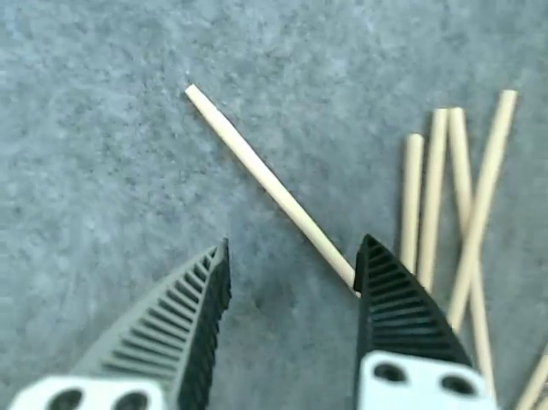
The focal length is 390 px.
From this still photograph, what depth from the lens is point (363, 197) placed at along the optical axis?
0.519 ft

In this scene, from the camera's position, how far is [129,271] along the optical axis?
140 mm

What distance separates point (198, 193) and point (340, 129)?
0.194 ft

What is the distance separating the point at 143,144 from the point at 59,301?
6.3cm

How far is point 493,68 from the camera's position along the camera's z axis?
160 mm

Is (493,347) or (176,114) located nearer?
(176,114)

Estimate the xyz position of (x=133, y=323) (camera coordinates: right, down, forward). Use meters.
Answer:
(-0.033, 0.028, 0.091)

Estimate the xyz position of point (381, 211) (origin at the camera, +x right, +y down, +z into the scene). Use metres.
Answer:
(0.045, 0.003, 0.162)

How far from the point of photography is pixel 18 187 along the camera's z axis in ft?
0.414

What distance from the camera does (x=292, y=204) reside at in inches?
5.70

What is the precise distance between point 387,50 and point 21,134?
0.427 ft

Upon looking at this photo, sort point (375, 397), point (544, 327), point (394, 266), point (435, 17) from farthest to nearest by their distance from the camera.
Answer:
point (544, 327), point (435, 17), point (394, 266), point (375, 397)

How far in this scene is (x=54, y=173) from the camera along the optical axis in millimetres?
128

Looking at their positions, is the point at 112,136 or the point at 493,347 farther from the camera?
the point at 493,347

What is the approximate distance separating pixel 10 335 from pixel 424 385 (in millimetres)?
137

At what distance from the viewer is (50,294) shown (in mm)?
136

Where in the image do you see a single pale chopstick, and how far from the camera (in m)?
(266, 179), 0.140 m

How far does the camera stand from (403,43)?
148 mm
